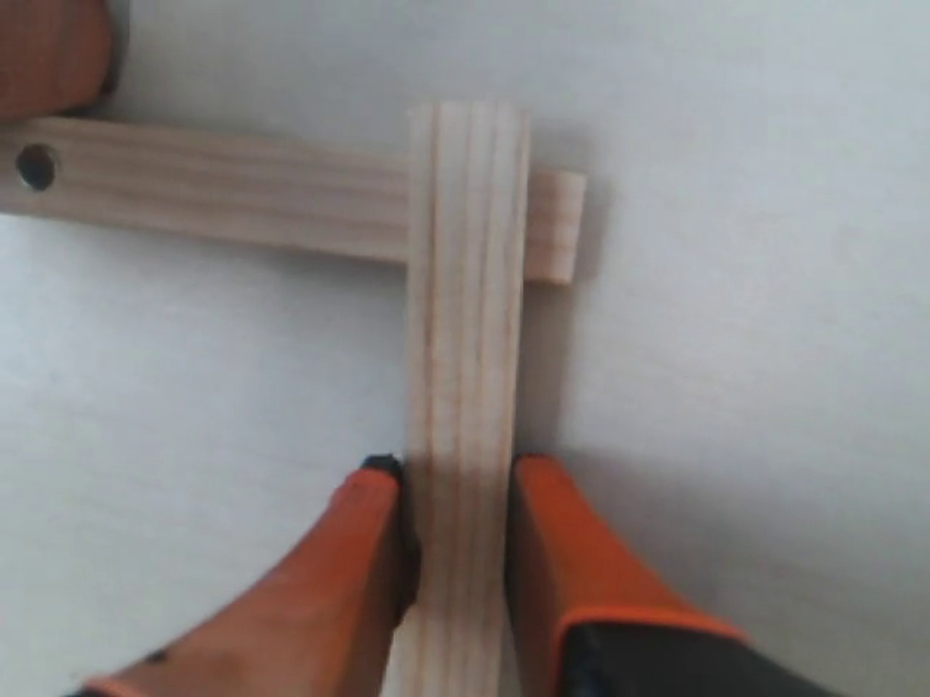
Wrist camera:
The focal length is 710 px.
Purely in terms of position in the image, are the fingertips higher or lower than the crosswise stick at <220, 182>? lower
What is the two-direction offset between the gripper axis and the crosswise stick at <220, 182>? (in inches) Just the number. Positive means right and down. (-1.4, -2.1)
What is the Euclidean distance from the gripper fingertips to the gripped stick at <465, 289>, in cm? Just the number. 4.1
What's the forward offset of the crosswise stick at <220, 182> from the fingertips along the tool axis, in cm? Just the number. 0.7
